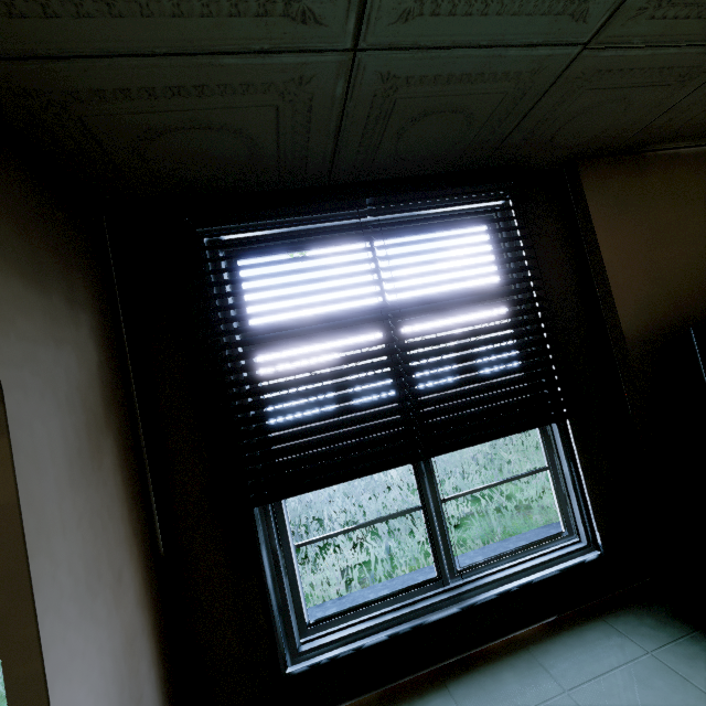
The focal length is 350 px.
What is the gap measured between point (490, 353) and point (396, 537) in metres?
3.24

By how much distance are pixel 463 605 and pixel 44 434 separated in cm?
218

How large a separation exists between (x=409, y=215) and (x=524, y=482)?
469cm

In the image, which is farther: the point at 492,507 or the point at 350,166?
the point at 492,507

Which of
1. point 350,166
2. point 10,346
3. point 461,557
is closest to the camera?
point 10,346

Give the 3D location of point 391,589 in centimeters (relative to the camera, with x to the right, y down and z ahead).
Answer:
(36, 223, 333)

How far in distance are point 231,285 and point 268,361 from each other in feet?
1.63

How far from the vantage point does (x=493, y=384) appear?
7.16ft

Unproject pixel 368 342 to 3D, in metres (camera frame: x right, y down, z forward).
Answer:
(0.09, -0.06, 2.05)

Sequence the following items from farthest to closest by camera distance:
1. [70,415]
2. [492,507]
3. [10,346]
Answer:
[492,507] → [70,415] → [10,346]

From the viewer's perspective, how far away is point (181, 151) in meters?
1.56

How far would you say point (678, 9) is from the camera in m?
1.39

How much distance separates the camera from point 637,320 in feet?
7.71

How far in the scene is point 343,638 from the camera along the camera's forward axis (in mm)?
1866

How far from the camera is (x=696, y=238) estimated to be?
252cm

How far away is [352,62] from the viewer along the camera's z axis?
1329 mm

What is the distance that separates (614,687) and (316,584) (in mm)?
2839

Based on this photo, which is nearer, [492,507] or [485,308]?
[485,308]

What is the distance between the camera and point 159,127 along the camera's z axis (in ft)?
4.61

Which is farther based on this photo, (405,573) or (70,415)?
(405,573)

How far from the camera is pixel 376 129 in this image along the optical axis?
170cm

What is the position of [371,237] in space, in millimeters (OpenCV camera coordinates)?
(109, -690, 2113)

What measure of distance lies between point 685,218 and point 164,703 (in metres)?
4.21
